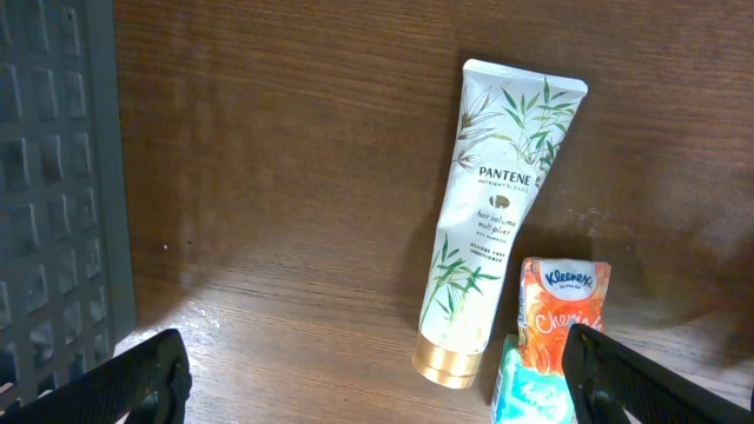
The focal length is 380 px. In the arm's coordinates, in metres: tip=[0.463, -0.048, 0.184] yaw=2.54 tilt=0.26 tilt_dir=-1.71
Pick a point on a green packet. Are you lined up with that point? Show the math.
Green packet: pixel (533, 396)
Where the gripper would land: (408, 202)
Error right in the image ≈ 0.094 m
Error up in the image ≈ -0.134 m
Image right, in the arm's axes = (cos(yaw), sin(yaw)) = (cos(2.54), sin(2.54)) = (-0.824, 0.566)
Image up, in the arm's axes = (-sin(yaw), cos(yaw)) = (-0.566, -0.824)
Move = error right × image right + error up × image up = 0.094 × (-0.824, 0.566) + (-0.134) × (-0.566, -0.824) = (-0.002, 0.164) m
New position = tip + move = (0.463, -0.048) + (-0.002, 0.164) = (0.461, 0.116) m
Distance to move = √((-0.002)² + 0.164²) = 0.164 m
Lined up (within 0.02 m)? 0.164 ≥ 0.02, so no
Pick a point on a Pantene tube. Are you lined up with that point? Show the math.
Pantene tube: pixel (520, 104)
Where the gripper would land: (408, 202)
Error right in the image ≈ 0.069 m
Error up in the image ≈ 0.068 m
Image right, in the arm's axes = (cos(yaw), sin(yaw)) = (cos(2.54), sin(2.54)) = (-0.824, 0.566)
Image up, in the arm's axes = (-sin(yaw), cos(yaw)) = (-0.566, -0.824)
Move = error right × image right + error up × image up = 0.069 × (-0.824, 0.566) + 0.068 × (-0.566, -0.824) = (-0.095, -0.017) m
New position = tip + move = (0.463, -0.048) + (-0.095, -0.017) = (0.368, -0.065) m
Distance to move = √((-0.095)² + (-0.017)²) = 0.097 m
Lined up (within 0.02 m)? 0.097 ≥ 0.02, so no
